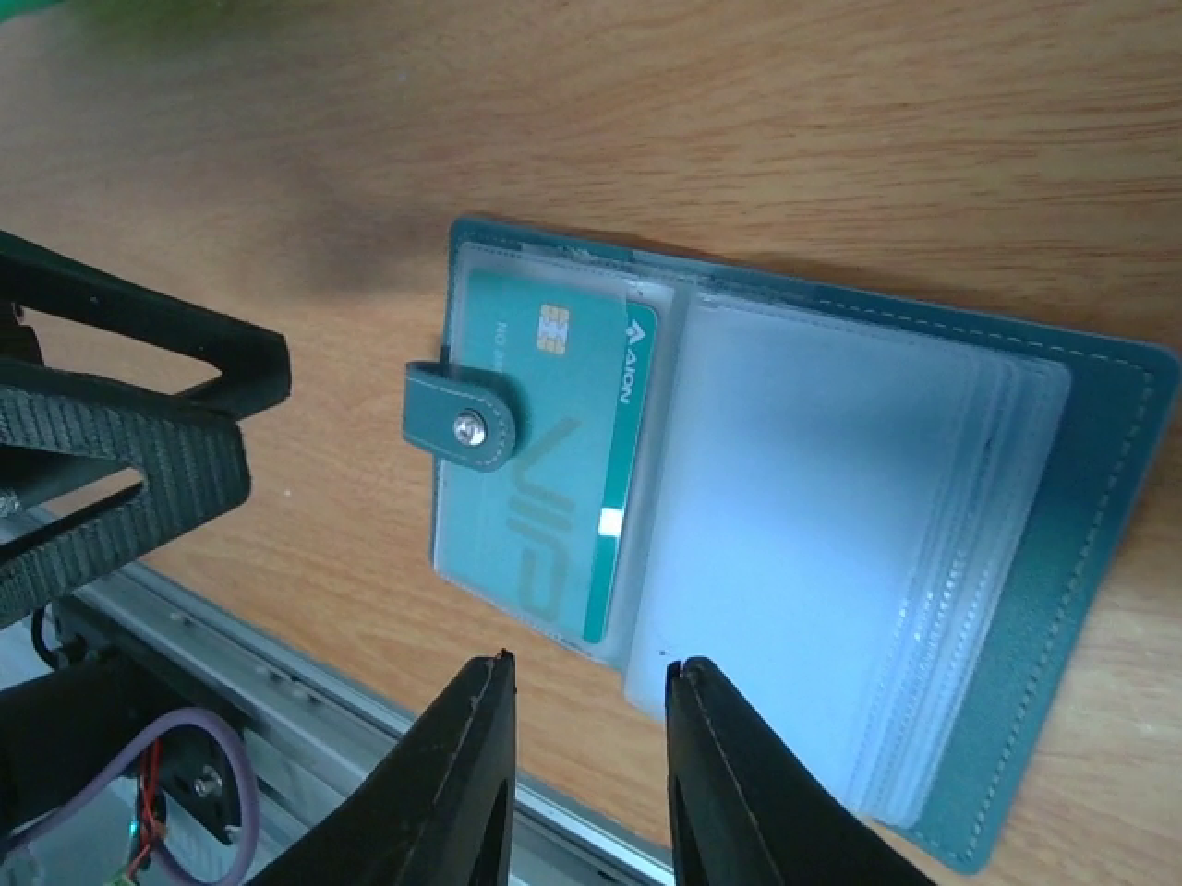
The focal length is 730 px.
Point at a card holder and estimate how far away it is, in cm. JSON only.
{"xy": [856, 497], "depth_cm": 13.3}
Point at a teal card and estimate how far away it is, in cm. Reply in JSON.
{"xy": [527, 534], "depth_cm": 18.6}
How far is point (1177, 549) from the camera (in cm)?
11.5
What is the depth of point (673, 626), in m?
0.164
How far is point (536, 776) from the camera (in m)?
0.216
